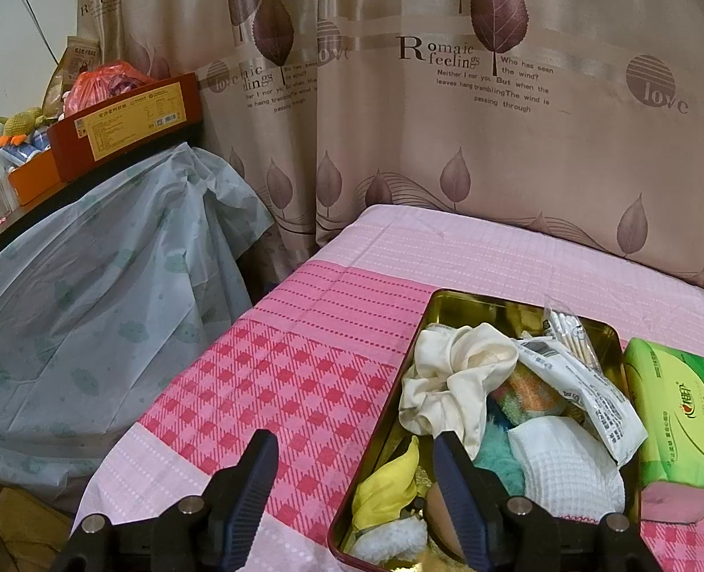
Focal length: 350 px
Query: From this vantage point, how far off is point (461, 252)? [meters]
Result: 0.455
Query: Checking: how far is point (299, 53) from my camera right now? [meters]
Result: 0.504
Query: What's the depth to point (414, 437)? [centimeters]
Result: 19.3
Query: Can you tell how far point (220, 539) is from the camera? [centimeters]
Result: 5.8
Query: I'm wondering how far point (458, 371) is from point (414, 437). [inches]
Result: 2.0
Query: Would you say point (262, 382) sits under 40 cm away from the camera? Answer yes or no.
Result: yes
